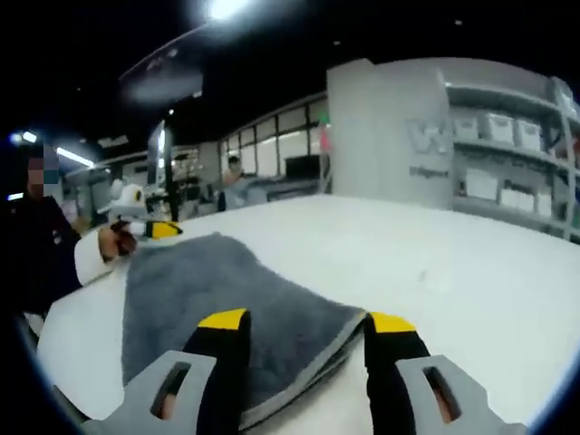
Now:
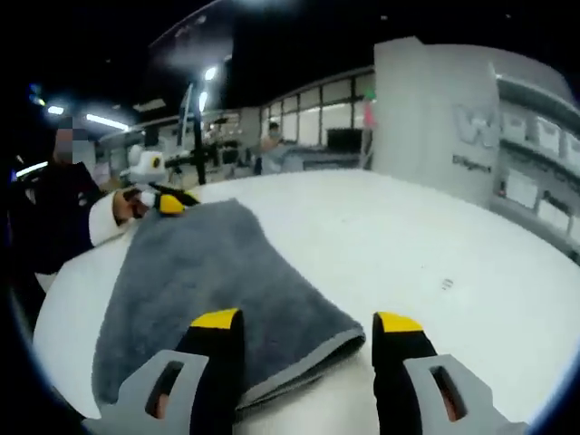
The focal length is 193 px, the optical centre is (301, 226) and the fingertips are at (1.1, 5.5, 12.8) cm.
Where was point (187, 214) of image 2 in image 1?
[178, 249]
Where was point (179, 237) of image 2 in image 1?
[179, 267]
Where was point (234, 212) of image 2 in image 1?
[224, 244]
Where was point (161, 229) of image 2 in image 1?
[156, 262]
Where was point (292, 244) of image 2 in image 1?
[283, 266]
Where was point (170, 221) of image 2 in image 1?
[163, 255]
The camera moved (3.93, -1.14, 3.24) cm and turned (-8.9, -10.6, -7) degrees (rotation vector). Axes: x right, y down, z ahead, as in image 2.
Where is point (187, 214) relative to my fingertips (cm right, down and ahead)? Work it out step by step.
Same point in image 1: (178, 249)
Lens distortion: noticeable, but triangulation still works here
Without the rotation = (178, 249) rotated by (8.9, 10.6, 7) degrees = (223, 206)
Shift in x = 223 - 187 = 36 px
Pixels from centre = 223 - 301 = -78 px
Depth = (focal length * move right - pixels from centre * move ahead) / shift = (193 * 3.93 - (-78) * 3.24) / 36 = (758.49 - (-252.72)) / 36 = 1011.21 / 36 = 28.1 cm
Right of the camera: about -19.2 cm
Down from the camera: about -2.0 cm
Offset = (right, down, depth) - fingertips = (-19.2, -2.0, 28.1) - (1.1, 5.5, 12.8) = (-20.3, -7.5, 15.3) cm
Would closing now pinch that exact spot? no
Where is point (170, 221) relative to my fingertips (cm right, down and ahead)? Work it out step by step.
Same point in image 1: (163, 255)
Lens distortion: noticeable, but triangulation still works here
Without the rotation = (163, 255) rotated by (8.9, 10.6, 7) degrees = (211, 210)
Shift in x = 211 - 170 = 41 px
Pixels from centre = 211 - 301 = -90 px
Depth = (focal length * move right - pixels from centre * move ahead) / shift = (193 * 3.93 - (-90) * 3.24) / 41 = (758.49 - (-291.6)) / 41 = 1050.09 / 41 = 25.6 cm
Right of the camera: about -20.9 cm
Down from the camera: about -0.7 cm
Offset = (right, down, depth) - fingertips = (-20.9, -0.7, 25.6) - (1.1, 5.5, 12.8) = (-22.0, -6.2, 12.8) cm
Would closing now pinch that exact spot? no
